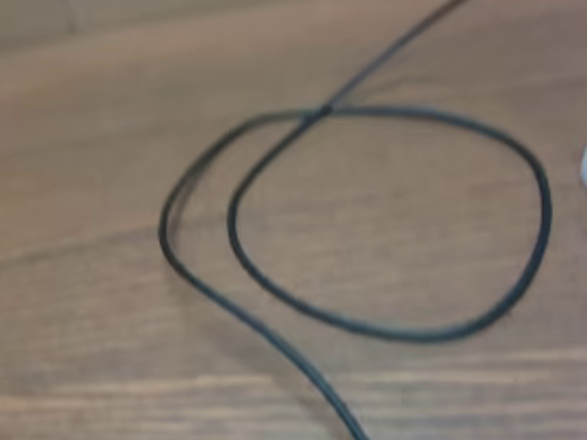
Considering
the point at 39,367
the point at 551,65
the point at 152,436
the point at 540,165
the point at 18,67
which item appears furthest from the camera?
the point at 18,67

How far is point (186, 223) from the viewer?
425 millimetres

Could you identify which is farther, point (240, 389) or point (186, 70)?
point (186, 70)

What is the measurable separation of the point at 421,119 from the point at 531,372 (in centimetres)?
19.7

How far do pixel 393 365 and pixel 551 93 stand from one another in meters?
0.236

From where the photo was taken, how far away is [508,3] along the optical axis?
576 mm

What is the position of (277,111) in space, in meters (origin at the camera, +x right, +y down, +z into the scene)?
(-0.014, -0.075, 0.503)

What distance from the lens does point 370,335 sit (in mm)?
356

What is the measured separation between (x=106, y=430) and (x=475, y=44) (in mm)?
379

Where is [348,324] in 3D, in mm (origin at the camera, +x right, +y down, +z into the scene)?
(26, 53, 359)

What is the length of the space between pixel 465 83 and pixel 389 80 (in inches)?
1.92

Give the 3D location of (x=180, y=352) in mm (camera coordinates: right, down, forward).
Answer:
(-58, 68, 353)

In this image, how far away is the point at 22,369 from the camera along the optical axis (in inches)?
13.72

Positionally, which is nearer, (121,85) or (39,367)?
(39,367)

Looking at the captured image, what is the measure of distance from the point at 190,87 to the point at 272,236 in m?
0.177

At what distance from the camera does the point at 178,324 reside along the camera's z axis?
36.6 cm

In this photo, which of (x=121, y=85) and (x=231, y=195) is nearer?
(x=231, y=195)

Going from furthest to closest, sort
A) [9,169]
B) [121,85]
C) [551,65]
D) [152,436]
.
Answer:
[121,85]
[551,65]
[9,169]
[152,436]

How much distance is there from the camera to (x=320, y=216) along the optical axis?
0.420 m

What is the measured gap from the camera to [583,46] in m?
0.525

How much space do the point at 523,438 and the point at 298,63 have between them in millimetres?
327

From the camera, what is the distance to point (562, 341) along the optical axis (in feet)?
1.141

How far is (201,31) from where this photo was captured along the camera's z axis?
1.962ft
